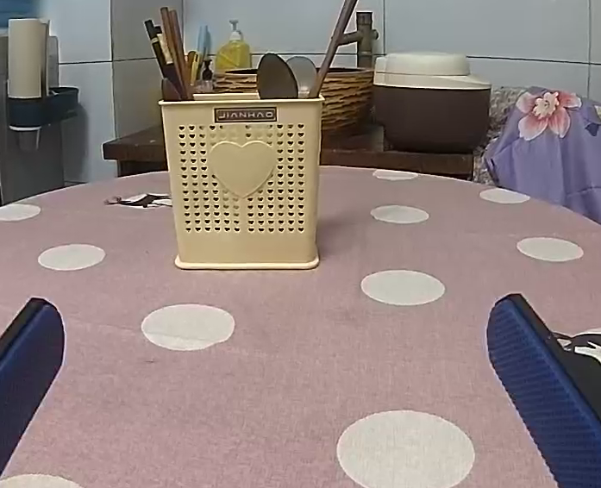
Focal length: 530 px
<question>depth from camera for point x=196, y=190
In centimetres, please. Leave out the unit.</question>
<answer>45.9</answer>
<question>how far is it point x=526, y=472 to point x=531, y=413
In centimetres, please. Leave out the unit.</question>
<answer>17.6</answer>
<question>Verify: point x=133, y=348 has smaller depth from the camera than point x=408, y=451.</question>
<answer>No.</answer>
